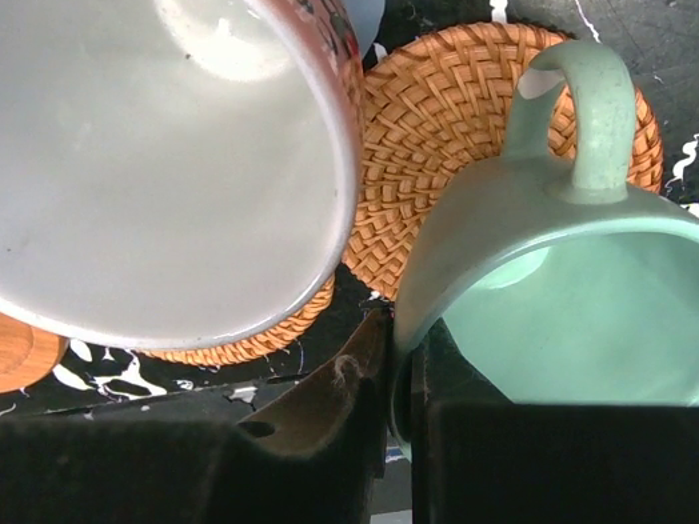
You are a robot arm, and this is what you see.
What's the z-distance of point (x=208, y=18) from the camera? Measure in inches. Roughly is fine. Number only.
6
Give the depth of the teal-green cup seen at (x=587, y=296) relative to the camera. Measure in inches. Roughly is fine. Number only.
6
